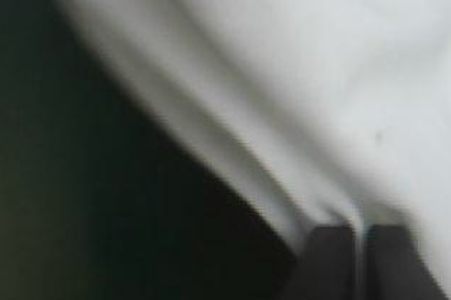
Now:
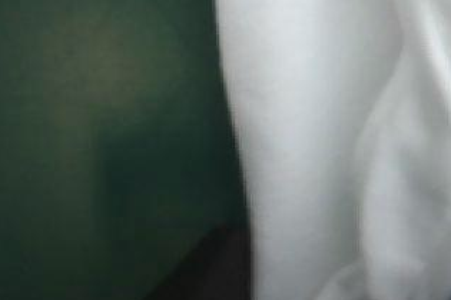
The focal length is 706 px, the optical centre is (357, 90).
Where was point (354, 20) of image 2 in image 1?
out of view
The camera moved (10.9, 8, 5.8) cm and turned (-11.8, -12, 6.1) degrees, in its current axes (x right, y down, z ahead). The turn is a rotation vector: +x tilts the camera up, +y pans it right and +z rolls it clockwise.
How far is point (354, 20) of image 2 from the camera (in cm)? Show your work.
In image 1: out of view, so can't triangulate
Estimated depth: about 11.3 cm
